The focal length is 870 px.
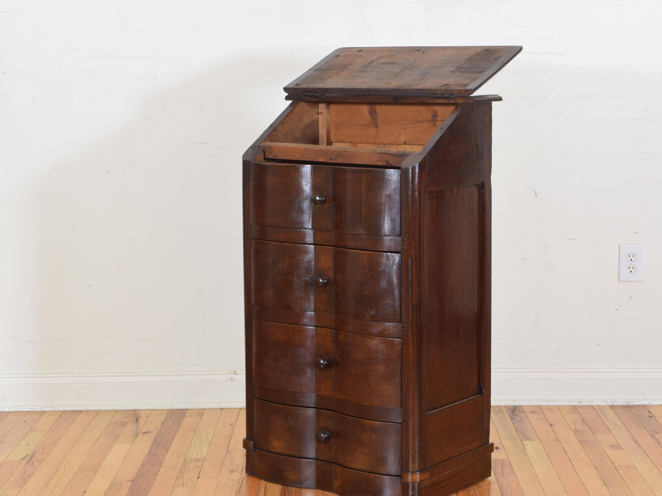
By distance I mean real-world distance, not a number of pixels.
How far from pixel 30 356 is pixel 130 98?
88 cm

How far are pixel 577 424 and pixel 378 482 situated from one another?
32.4 inches

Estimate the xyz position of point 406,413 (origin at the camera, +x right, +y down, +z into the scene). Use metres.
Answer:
(0.17, 0.38, 1.98)

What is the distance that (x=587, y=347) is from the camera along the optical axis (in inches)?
108

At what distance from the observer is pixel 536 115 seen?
2648 mm

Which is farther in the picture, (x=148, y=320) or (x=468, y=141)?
(x=148, y=320)

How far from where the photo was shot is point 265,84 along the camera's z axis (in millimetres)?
2668

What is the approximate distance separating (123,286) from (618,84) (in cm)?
167

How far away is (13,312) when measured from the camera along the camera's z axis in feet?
9.15

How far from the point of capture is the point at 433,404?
6.67 ft

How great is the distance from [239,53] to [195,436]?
1154 mm

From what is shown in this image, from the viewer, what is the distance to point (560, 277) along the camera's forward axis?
2720 millimetres

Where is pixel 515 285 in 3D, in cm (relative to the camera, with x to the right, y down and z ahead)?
(59, 12, 273)

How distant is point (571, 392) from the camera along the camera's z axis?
2.75 m

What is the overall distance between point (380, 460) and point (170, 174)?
1.17 meters

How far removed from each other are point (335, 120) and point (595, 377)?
47.7 inches

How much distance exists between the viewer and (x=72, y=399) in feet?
9.18

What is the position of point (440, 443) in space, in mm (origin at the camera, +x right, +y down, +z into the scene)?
(261, 465, 2054)

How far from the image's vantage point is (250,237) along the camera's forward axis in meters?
2.13

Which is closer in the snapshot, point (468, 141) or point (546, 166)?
point (468, 141)
